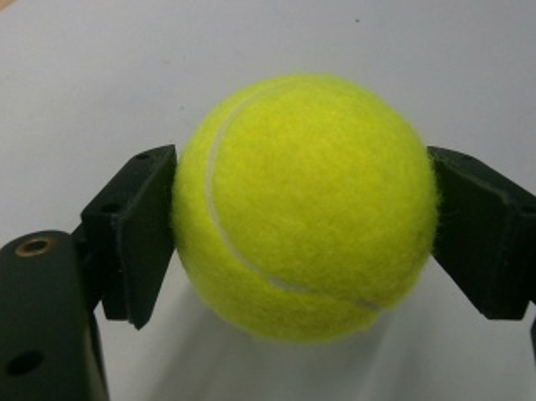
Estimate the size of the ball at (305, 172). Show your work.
Actual size ~ 6.7 cm
Edge pixels: (305, 75), (305, 340)
Size in pixels = 340 - 75 = 265 px
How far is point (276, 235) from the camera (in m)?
0.082
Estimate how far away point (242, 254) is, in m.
0.084
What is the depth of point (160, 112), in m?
0.166
